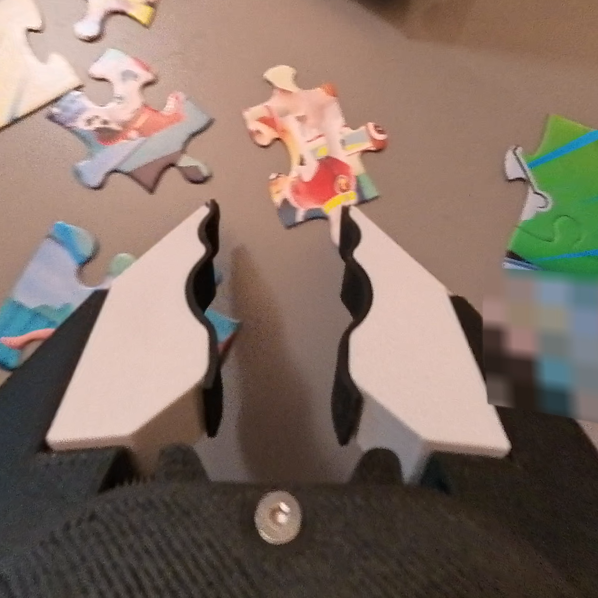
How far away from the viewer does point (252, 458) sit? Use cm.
16.8 centimeters.
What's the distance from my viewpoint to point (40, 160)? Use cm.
15.9 centimeters.
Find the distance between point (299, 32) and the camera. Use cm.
17.1 centimeters.
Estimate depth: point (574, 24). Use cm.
18.4 centimeters.
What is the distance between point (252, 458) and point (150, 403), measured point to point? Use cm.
10.8 centimeters.
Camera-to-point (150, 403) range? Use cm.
7.0 centimeters.
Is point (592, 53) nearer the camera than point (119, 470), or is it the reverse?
Point (119, 470).
